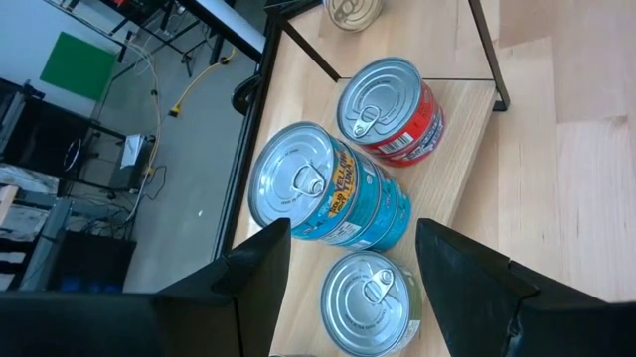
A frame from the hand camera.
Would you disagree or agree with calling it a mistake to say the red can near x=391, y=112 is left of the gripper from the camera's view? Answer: agree
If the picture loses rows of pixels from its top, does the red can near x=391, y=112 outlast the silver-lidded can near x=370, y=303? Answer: no
